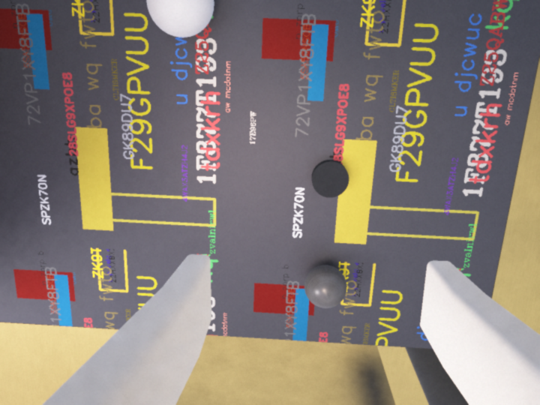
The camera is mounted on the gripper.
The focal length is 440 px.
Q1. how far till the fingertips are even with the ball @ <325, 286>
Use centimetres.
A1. 27.1 cm

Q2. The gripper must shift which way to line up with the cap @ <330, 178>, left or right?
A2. right

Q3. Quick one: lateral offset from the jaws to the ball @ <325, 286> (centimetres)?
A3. right 3.0 cm

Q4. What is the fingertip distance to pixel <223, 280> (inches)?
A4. 13.9 in

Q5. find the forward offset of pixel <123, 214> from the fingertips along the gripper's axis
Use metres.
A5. 0.313 m

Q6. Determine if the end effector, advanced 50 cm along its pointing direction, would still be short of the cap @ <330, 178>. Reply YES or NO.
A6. NO

